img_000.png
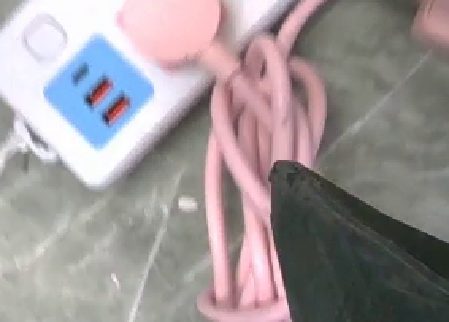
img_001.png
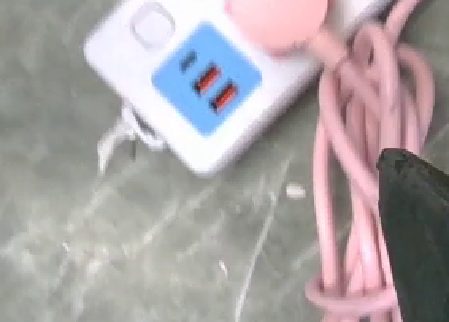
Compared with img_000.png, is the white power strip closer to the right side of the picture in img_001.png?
yes

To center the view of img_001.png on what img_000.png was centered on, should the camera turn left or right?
right

